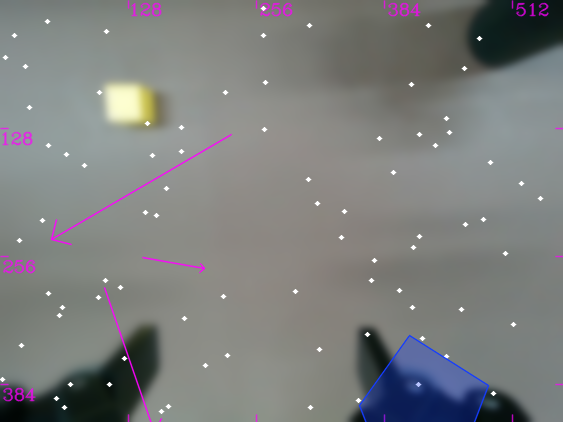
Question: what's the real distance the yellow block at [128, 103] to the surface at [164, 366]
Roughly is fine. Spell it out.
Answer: Four hundred forty-one millimetres.

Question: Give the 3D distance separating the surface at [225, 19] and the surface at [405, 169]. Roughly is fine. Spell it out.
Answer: Three hundred fifty-one millimetres.

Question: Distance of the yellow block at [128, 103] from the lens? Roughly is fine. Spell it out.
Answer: Four hundred sixty-seven millimetres.

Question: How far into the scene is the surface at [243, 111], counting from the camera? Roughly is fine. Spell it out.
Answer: Five hundred seventeen millimetres.

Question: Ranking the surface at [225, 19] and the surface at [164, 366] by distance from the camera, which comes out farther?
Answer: The surface at [164, 366].

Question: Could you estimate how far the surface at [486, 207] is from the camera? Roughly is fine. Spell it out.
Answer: Five hundred thirty-nine millimetres.

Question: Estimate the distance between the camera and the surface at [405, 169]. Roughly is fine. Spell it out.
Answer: Five hundred thirty millimetres.

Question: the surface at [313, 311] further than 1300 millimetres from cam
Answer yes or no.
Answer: No.

